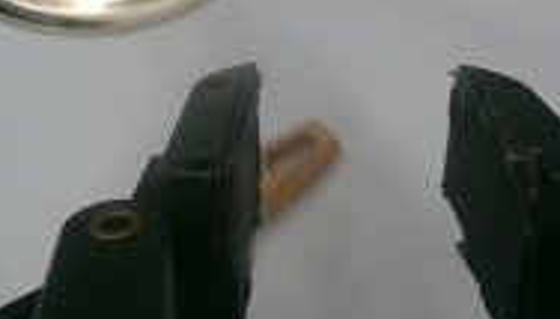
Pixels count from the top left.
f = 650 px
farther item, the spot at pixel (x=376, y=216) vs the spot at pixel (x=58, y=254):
The spot at pixel (x=376, y=216)
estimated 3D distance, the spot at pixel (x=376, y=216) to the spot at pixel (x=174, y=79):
91 mm
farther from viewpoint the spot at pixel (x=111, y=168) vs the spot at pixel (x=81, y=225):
The spot at pixel (x=111, y=168)
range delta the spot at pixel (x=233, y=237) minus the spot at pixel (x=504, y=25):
-197 mm
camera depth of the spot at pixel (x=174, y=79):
247 mm
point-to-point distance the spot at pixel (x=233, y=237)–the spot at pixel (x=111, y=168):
162 mm
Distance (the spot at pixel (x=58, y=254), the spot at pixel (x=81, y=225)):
5 mm
